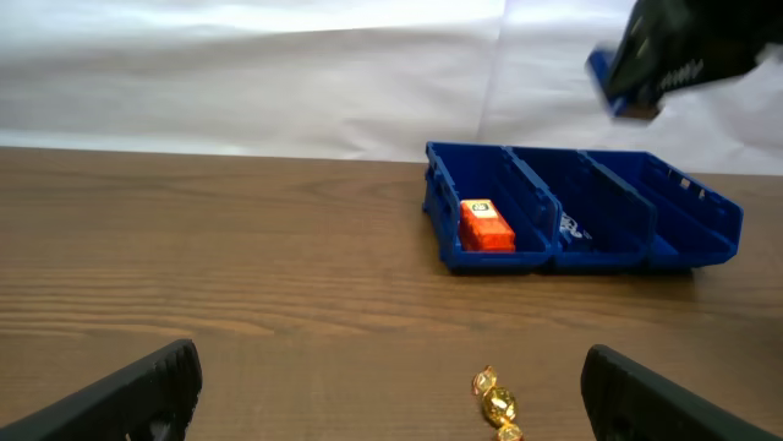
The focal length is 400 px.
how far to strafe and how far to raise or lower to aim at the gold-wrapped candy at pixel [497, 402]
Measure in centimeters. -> right 6.9 cm; down 15.3 cm
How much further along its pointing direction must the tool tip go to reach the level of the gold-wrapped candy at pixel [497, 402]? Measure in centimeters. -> 11.7 cm
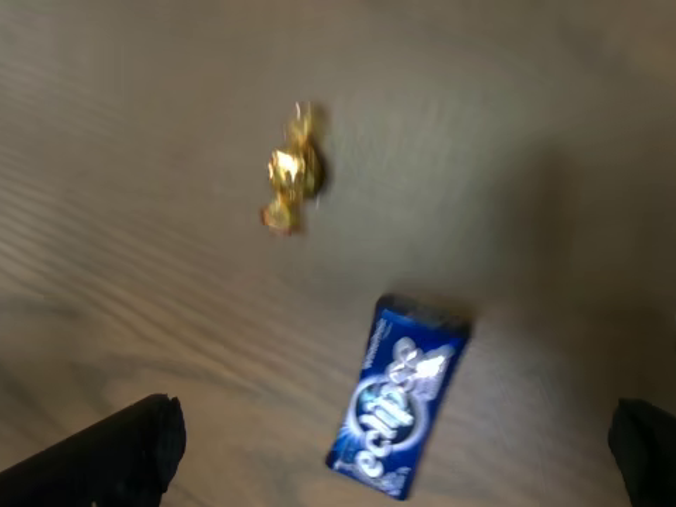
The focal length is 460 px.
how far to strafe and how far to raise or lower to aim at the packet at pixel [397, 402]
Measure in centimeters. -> left 0.3 cm; down 6.3 cm
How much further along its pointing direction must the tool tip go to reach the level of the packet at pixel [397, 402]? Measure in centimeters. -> 6.1 cm
